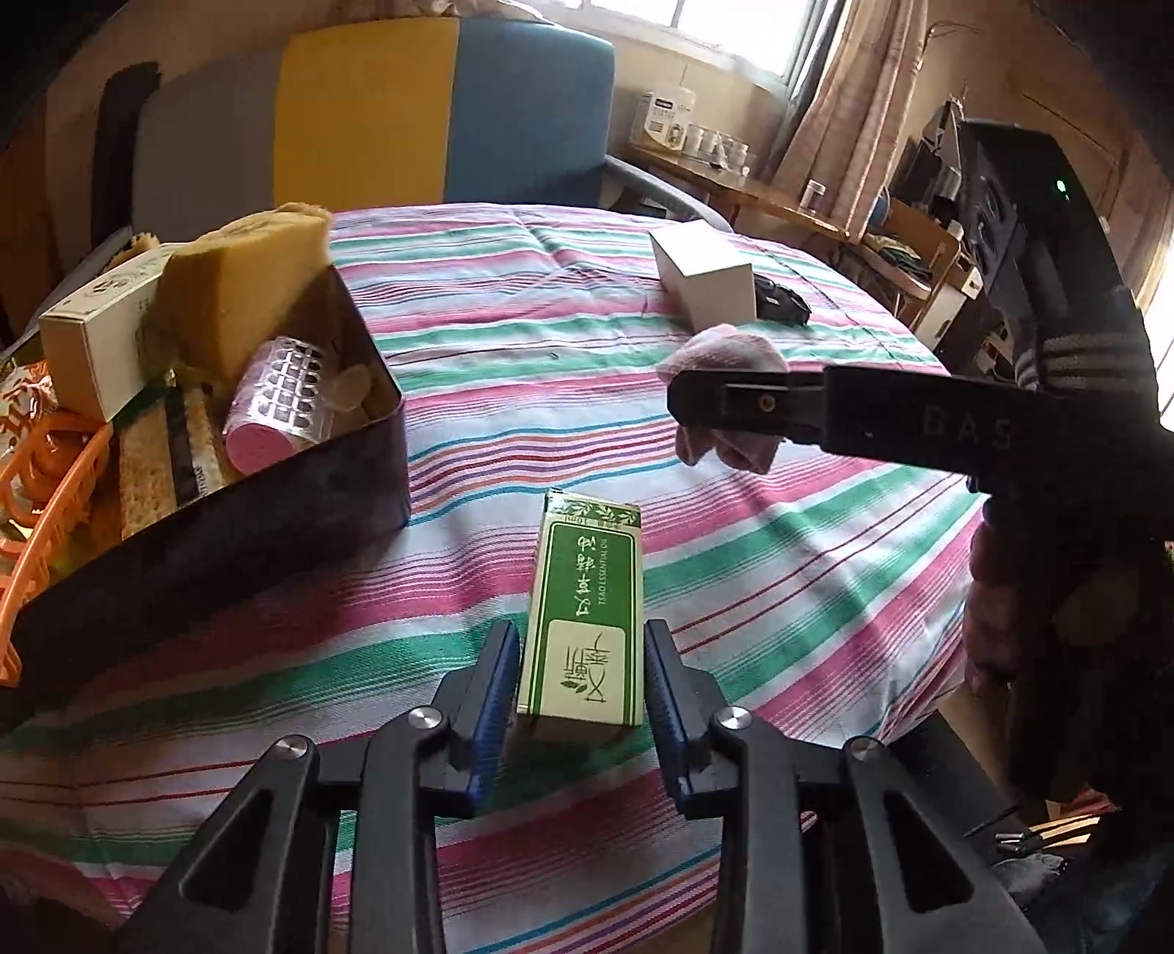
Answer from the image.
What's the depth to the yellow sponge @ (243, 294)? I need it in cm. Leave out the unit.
12.2
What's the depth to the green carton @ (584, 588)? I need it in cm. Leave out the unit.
11.7
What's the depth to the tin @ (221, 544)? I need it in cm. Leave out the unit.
9.7
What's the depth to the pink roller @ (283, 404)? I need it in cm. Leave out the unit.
13.0
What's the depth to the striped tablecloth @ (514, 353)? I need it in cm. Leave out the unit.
23.4
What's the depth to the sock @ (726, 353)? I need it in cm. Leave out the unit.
13.6
